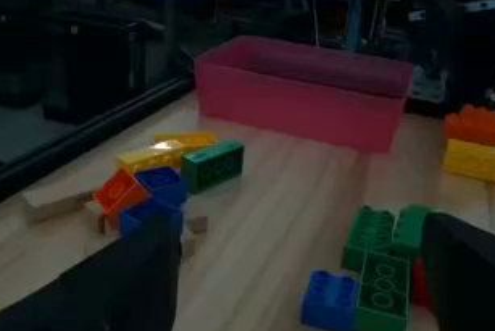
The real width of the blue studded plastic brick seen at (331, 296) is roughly 0.03 metres.
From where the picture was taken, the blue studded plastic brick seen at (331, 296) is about 0.33 metres away.
